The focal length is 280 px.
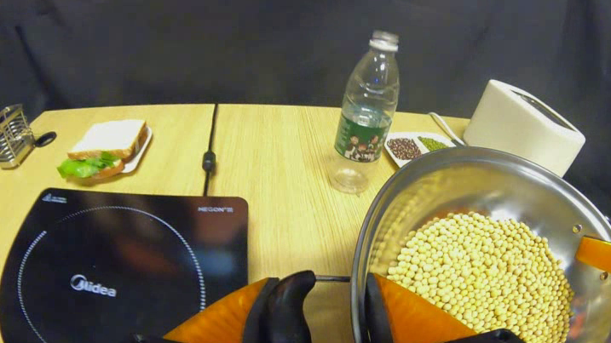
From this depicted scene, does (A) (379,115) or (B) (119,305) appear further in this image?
(A) (379,115)

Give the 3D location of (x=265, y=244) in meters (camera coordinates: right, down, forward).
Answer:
(-0.042, 0.087, 0.274)

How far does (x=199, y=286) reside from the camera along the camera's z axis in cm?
16.8

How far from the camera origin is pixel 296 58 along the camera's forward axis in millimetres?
550

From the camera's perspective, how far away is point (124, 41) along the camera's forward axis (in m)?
0.455

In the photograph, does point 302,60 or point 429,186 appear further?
point 302,60

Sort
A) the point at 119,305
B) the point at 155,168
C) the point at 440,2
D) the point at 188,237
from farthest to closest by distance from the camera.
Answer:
the point at 440,2
the point at 155,168
the point at 188,237
the point at 119,305

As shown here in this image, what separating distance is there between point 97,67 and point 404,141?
0.729 m

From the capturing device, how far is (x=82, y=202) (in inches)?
7.90

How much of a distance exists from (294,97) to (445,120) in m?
0.366

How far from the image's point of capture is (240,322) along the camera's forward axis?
0.312ft

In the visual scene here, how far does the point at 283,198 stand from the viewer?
33.0 cm

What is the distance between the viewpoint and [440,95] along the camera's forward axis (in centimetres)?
65.2

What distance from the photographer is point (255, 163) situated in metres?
0.378

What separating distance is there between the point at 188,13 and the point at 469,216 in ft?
2.035

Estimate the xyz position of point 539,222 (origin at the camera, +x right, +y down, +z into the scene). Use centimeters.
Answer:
(22.4, 6.0, 18.6)

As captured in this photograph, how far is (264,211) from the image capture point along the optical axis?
1.019 feet

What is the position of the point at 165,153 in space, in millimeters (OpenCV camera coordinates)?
(-211, -28, 372)

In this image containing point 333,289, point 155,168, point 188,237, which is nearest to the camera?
point 188,237

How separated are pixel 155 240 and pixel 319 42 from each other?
531mm

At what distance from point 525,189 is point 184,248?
0.300 m

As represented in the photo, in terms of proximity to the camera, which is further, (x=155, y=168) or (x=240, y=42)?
(x=240, y=42)

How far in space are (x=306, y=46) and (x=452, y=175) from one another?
472 mm
